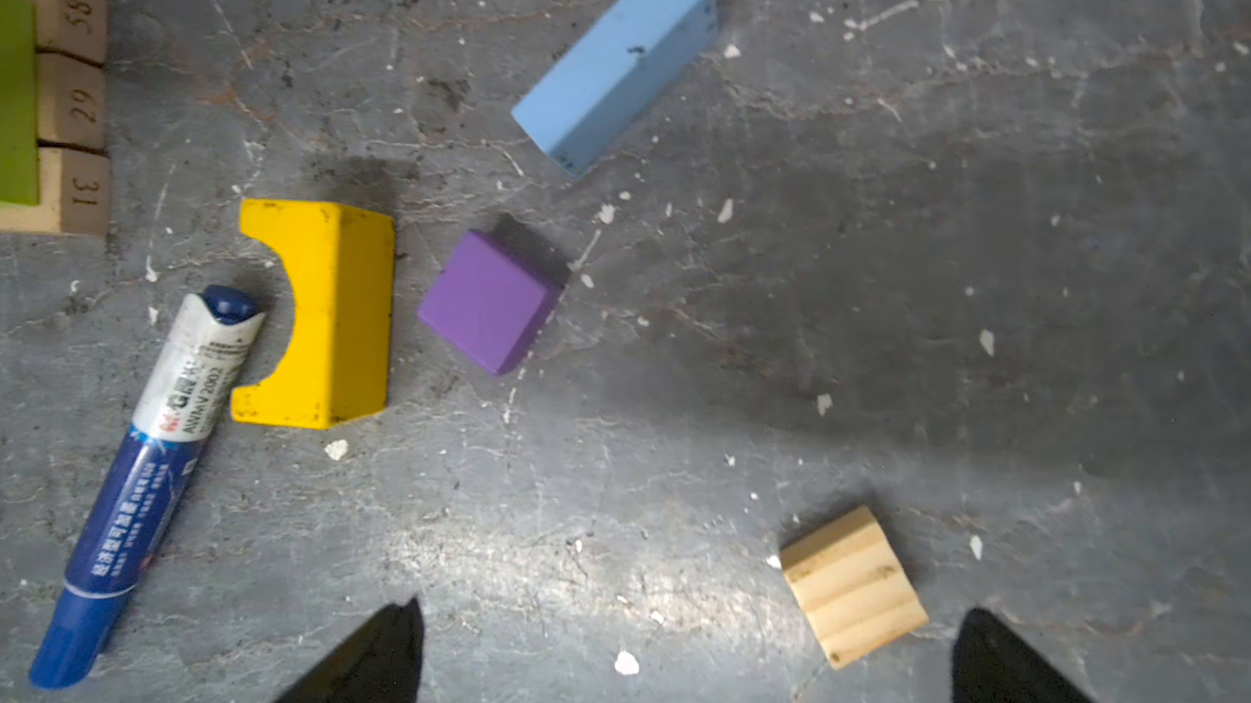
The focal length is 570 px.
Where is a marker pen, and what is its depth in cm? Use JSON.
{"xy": [215, 325], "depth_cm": 16.9}
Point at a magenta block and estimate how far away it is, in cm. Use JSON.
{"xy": [487, 303], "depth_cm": 16.4}
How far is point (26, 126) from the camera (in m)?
0.17
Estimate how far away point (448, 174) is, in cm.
18.1
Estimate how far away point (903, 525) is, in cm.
17.0
